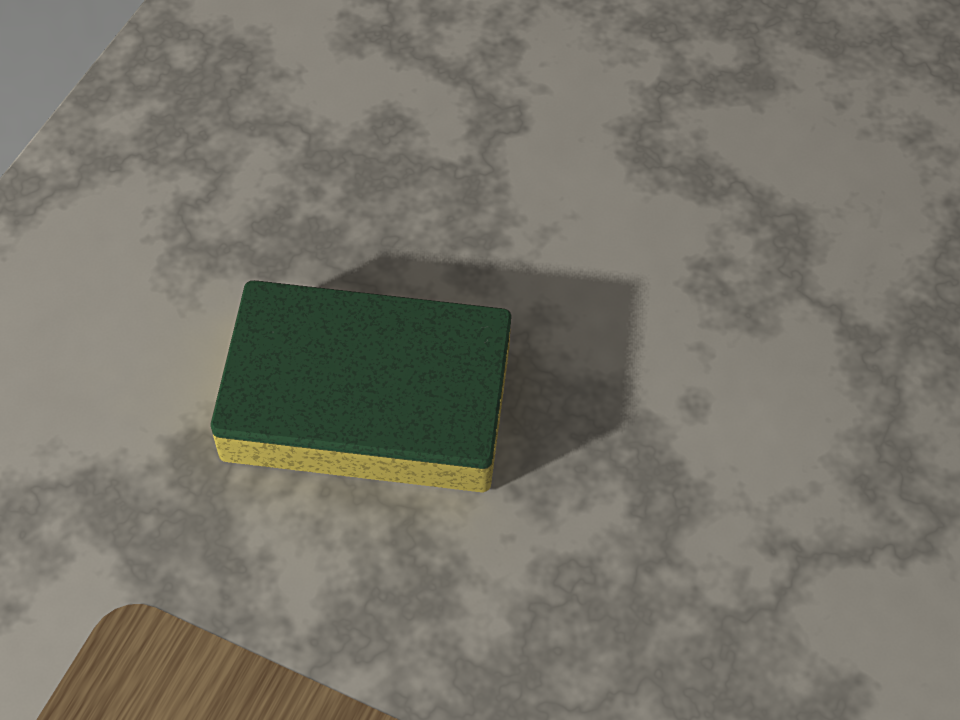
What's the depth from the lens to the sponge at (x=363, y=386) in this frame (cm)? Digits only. 54.0
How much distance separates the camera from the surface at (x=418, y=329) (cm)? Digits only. 55.2
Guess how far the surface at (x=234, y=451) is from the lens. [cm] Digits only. 54.1
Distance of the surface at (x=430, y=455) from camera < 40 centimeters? no
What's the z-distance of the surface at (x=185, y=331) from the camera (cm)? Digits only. 58.0
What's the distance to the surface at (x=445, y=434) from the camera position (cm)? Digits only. 53.0
